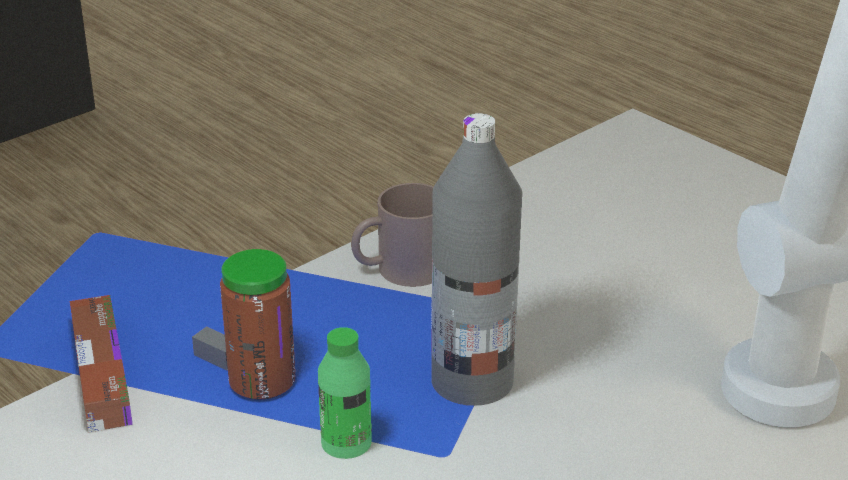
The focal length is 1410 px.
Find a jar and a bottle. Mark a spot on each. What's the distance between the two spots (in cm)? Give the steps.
Jar: pixel (258, 324), depth ≈ 141.8 cm
Bottle: pixel (344, 396), depth ≈ 135.7 cm
Offset in the image plane ≈ 11.1 cm
Depth offset = 141.8 - 135.7 = 6.1 cm
Distance = √(offset in the image plane² + depth offset²) = √(11.1² + 6.1²) = 12.7 cm
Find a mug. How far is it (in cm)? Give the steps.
Pixel: (401, 235)
Opposite edges: (391, 282), (393, 186)
Size in pixels = √((393 - 391)² + (282 - 186)²) = 96 px
Real size ≈ 11.3 cm
Depth = focal length × real size / size in pixels = 1410 × 11.3 / 96 = 166.0 cm
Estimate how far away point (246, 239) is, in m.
3.193
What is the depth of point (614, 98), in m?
3.790
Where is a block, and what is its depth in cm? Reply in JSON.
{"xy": [210, 347], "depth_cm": 151.6}
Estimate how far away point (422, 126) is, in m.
3.652
